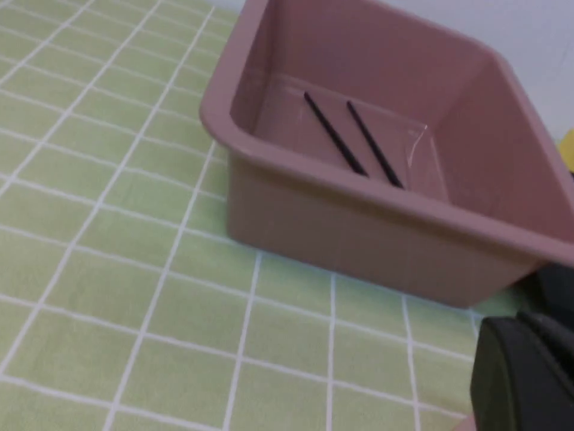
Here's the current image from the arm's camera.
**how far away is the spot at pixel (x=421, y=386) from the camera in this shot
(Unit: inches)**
roughly 11.3 inches

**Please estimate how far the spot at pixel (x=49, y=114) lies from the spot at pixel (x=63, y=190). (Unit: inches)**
roughly 2.9 inches

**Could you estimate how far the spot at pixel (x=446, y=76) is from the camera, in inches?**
roughly 19.0 inches

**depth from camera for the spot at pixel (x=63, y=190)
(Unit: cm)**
roughly 30.8 centimetres

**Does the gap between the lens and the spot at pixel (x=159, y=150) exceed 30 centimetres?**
yes

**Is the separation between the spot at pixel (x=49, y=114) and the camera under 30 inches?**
yes

